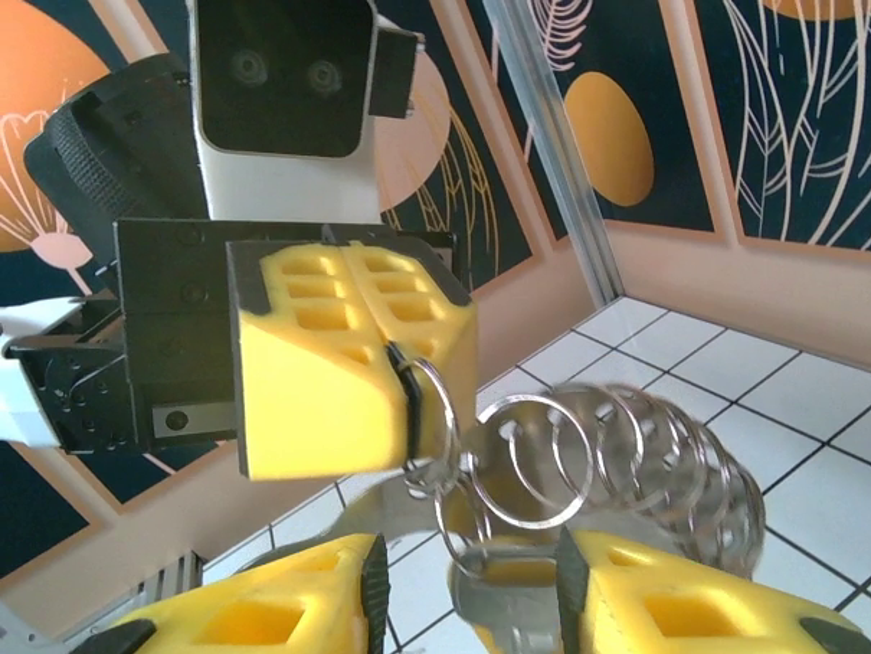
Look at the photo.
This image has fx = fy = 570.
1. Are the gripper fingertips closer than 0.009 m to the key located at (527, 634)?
No.
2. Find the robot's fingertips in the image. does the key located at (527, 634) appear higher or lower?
Lower.
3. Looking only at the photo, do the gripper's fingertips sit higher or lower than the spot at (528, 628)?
Higher.
